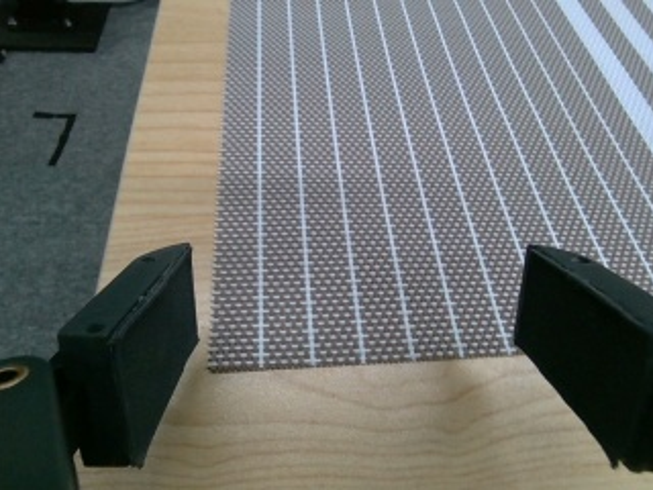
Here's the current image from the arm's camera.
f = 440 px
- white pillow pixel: not in view
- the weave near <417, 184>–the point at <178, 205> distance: 7.6 centimetres
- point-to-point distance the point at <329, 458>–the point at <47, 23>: 145.7 centimetres
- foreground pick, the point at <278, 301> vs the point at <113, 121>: the point at <278, 301>
